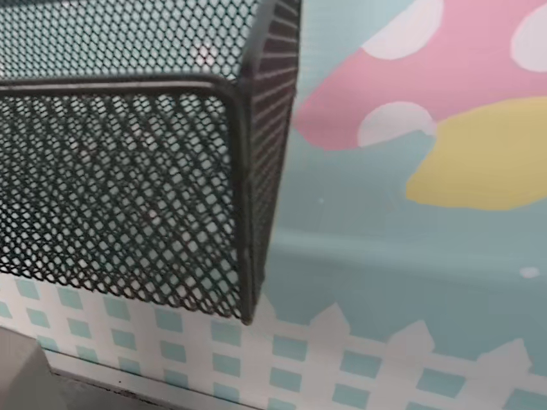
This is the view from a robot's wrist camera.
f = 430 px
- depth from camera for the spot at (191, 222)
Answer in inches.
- Its depth is about 4.7 in.
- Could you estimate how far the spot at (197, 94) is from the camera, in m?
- 0.092 m, roughly.
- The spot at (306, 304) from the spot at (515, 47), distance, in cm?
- They're about 21.4 cm apart.
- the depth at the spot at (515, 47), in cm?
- 26.7 cm.
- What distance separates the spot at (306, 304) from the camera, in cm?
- That's 39.2 cm.
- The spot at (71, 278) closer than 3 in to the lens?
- nope
